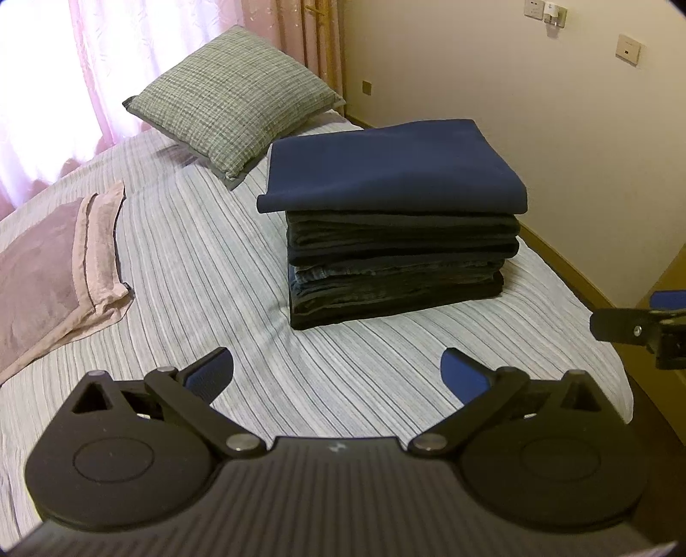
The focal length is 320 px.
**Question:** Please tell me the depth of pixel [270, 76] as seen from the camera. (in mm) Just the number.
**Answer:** 641

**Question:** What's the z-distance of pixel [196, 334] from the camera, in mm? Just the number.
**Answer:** 411

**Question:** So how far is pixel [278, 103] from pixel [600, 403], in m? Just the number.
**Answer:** 0.777

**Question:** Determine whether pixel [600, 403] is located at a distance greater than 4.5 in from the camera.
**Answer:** No

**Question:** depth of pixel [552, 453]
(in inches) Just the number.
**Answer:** 2.0

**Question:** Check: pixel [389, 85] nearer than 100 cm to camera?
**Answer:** No

